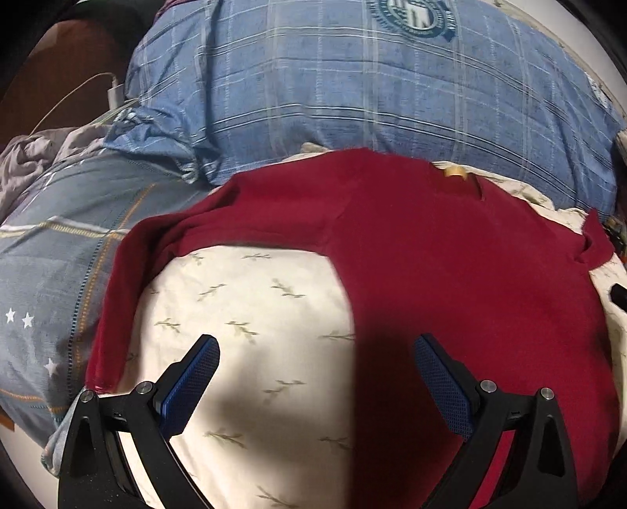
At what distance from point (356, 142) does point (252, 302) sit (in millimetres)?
276

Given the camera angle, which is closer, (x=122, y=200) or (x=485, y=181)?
(x=122, y=200)

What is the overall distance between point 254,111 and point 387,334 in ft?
1.115

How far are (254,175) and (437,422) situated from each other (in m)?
0.293

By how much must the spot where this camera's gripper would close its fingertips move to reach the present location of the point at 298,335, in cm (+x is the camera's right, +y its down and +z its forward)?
(-1.2, 1.2, 3.1)

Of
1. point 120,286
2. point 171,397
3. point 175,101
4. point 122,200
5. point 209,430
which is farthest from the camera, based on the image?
point 175,101

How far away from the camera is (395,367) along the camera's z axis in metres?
0.144

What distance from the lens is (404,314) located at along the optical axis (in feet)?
0.541

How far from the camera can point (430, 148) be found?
1.065 ft

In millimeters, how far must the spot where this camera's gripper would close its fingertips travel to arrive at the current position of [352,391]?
49

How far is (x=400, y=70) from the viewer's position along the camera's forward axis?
10.25 inches

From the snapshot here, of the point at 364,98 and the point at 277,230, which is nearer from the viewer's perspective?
the point at 277,230

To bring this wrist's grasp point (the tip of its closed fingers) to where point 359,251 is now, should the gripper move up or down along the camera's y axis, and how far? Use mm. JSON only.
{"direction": "up", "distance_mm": 48}

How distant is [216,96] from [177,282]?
11.57 inches

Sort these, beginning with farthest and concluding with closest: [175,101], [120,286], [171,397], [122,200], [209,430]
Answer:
[175,101] > [122,200] > [120,286] > [209,430] > [171,397]

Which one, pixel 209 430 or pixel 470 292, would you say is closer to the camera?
pixel 209 430

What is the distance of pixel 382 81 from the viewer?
27.1cm

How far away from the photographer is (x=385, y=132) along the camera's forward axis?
312 mm

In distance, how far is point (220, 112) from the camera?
296 mm

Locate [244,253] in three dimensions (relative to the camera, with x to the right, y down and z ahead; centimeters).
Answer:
(-6.5, -1.2, 21.4)

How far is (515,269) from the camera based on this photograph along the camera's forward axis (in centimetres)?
18.5

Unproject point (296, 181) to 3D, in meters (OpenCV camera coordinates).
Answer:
(-0.022, -0.094, 0.253)

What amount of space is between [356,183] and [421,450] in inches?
10.00

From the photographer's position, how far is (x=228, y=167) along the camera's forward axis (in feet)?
1.140

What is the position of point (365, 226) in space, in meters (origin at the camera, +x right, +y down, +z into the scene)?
(0.045, -0.037, 0.214)

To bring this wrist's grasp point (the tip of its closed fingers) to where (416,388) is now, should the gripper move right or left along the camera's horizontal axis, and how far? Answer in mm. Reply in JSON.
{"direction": "right", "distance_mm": 65}

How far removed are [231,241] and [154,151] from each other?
210 millimetres
